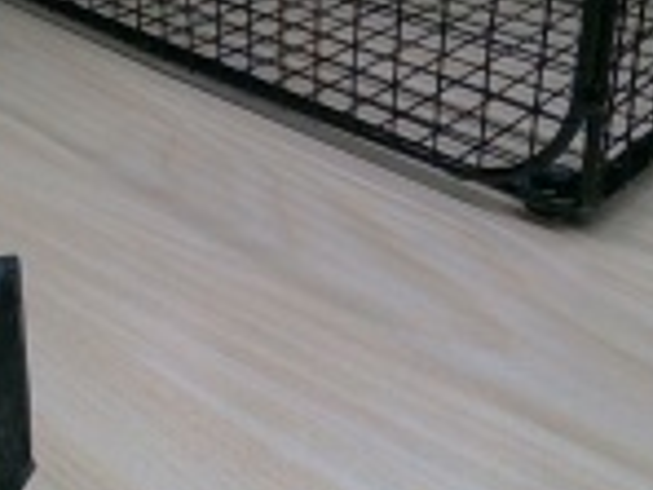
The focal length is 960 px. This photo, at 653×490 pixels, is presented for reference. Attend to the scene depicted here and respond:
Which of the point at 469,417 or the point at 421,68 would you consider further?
the point at 421,68

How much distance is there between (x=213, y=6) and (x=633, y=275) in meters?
0.196

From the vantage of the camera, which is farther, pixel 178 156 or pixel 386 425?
pixel 178 156

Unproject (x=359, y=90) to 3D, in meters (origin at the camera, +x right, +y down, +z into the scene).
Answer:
(0.010, -0.047, 0.291)

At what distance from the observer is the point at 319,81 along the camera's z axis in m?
0.294

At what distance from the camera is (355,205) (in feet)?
0.794

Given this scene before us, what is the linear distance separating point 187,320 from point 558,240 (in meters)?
0.089

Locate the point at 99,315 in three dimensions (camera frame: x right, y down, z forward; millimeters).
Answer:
(-50, 15, 208)

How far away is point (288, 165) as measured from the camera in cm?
25.9

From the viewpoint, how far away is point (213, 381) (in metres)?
0.191

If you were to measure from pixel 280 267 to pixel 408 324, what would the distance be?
35 millimetres

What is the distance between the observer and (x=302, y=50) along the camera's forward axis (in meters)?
0.304

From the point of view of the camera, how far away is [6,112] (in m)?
0.287

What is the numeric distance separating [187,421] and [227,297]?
3.8 cm

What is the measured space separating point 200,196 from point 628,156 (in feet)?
0.355

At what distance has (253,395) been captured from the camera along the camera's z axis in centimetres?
18.8

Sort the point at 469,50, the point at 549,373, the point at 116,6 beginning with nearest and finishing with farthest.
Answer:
the point at 549,373 → the point at 469,50 → the point at 116,6

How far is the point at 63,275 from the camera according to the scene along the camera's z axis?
220mm

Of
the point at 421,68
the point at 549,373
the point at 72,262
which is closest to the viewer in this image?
the point at 549,373

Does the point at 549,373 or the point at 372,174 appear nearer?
the point at 549,373

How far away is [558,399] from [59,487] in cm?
9.4

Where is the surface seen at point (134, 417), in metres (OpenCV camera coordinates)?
(-0.037, 0.033, 0.184)

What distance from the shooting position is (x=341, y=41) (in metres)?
0.300
